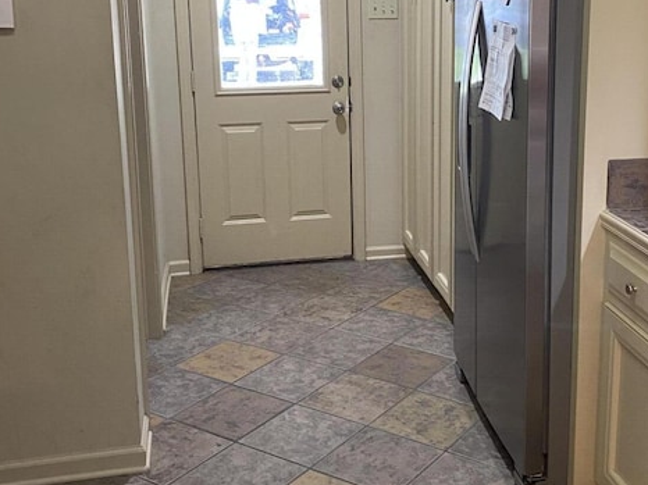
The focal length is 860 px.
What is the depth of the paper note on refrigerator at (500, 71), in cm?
245.5
